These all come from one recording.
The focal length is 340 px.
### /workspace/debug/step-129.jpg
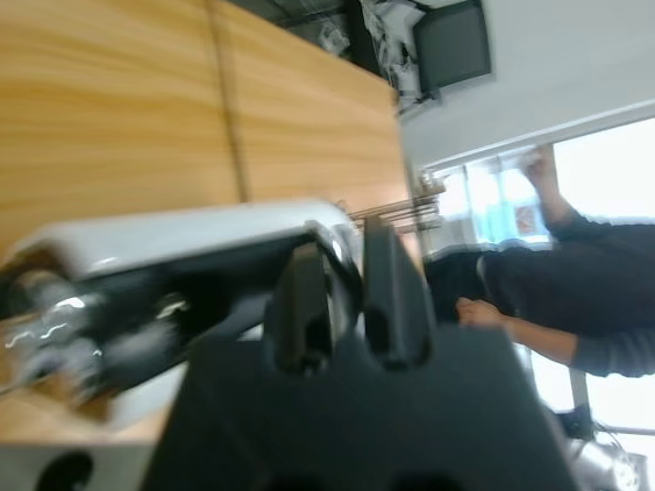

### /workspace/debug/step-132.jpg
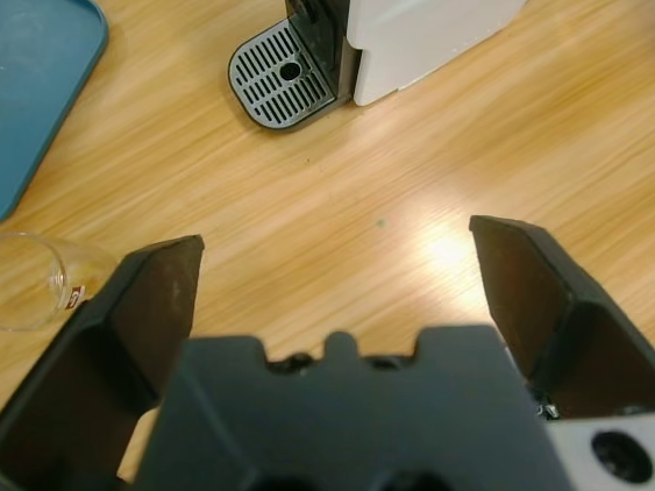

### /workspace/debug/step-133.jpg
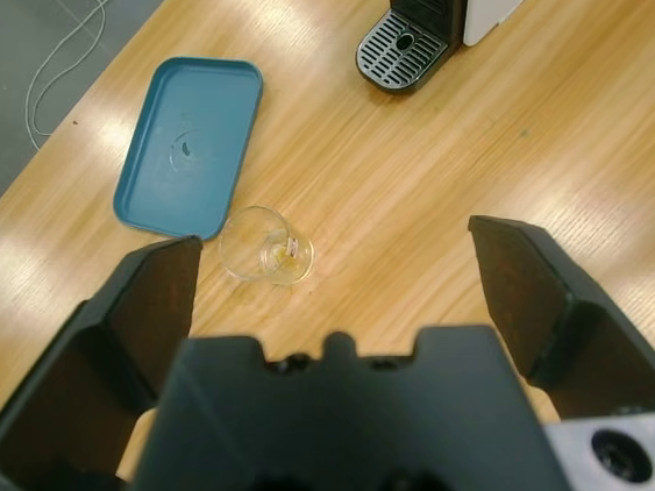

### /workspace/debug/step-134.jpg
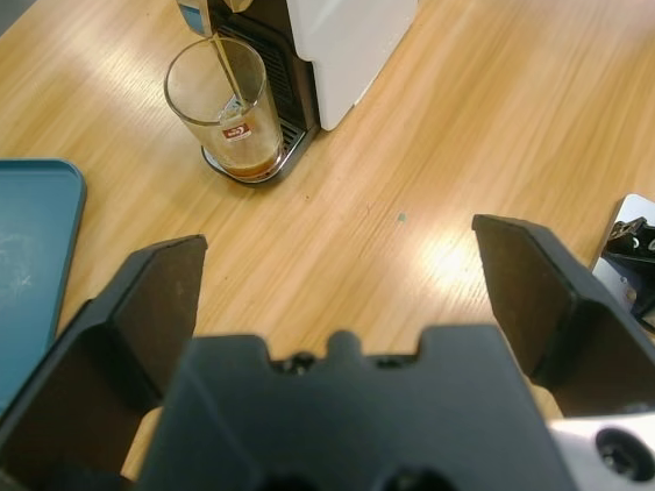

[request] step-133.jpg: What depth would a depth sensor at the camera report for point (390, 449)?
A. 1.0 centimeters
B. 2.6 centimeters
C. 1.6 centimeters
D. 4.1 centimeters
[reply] D
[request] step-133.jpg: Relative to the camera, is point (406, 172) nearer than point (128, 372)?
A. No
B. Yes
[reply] A
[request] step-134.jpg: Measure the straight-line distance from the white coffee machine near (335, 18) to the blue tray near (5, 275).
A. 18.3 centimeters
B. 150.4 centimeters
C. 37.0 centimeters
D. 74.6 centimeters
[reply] C
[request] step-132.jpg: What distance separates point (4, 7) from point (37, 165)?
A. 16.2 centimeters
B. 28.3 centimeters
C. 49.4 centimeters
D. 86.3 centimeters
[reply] A
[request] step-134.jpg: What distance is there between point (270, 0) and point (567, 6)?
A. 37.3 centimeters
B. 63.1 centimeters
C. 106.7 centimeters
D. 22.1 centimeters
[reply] A
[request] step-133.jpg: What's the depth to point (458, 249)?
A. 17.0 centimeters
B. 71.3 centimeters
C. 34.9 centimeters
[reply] C
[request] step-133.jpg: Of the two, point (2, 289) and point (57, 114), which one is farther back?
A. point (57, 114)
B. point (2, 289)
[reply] A
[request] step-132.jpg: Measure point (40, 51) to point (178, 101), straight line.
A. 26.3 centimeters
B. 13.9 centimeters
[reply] B
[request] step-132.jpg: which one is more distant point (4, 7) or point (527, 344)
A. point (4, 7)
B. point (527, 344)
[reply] A
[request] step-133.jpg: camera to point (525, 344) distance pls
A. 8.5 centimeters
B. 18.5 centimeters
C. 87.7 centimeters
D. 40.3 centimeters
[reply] A
